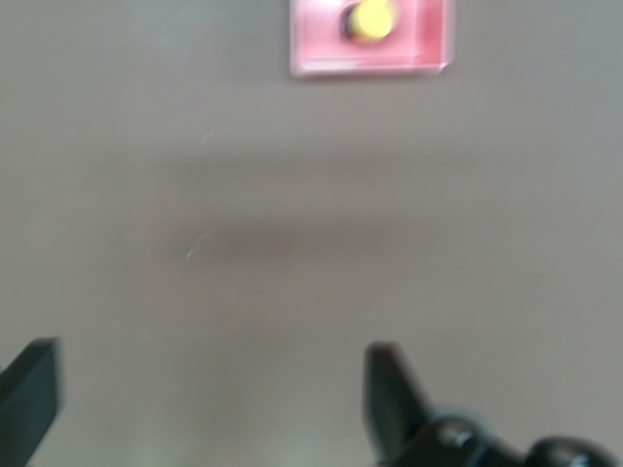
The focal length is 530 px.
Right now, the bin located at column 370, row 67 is 41.1 cm from the gripper tips.
